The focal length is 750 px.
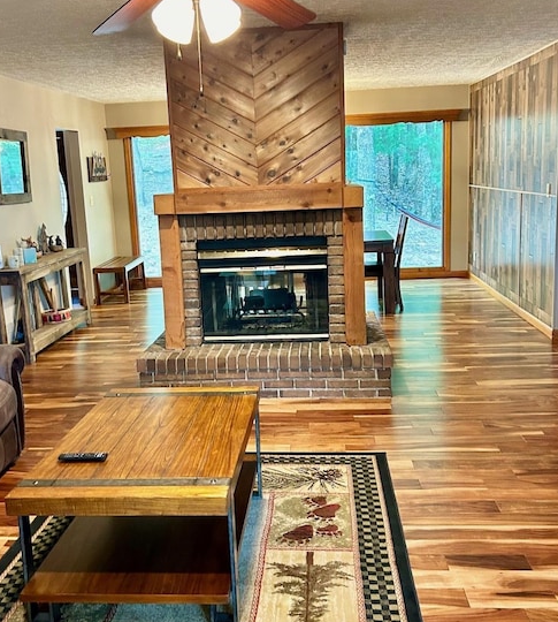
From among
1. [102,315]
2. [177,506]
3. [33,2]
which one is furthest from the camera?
[102,315]

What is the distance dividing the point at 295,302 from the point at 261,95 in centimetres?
144

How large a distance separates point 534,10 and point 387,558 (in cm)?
343

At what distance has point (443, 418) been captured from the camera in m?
4.36

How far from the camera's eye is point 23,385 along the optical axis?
5.41m

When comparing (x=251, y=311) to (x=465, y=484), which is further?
(x=251, y=311)

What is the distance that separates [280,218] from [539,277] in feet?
8.73

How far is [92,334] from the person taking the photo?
704 cm

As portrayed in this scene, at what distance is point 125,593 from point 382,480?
1.58 m

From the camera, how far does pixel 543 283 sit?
21.1ft

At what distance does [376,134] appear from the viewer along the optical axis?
9470 mm

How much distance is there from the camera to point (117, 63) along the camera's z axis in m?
5.92

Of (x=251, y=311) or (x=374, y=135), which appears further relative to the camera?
(x=374, y=135)

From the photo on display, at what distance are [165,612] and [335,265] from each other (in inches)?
122

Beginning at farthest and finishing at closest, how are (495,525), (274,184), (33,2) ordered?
(274,184)
(33,2)
(495,525)

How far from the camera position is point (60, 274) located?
762cm

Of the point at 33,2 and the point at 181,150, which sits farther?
the point at 181,150

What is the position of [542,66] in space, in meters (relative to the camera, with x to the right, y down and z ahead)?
(2.16, -2.01, 6.30)

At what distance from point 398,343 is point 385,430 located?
2.06 m

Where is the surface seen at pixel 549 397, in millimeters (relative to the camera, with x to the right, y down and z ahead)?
(1667, 538, 4683)

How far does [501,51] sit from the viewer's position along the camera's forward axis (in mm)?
6257

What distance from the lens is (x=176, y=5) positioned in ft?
8.13

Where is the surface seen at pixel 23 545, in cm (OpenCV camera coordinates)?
(-84, 77, 240)
